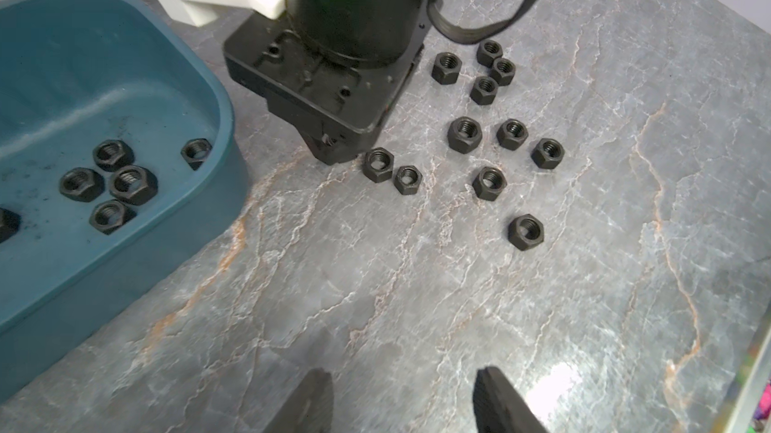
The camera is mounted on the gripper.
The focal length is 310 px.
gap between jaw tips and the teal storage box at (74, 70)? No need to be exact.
That's about 267 mm.
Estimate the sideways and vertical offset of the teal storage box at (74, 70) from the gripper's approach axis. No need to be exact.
It's 208 mm left and 74 mm up in the gripper's frame.
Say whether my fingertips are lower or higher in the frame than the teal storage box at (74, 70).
In the frame, the fingertips appear lower than the teal storage box at (74, 70).
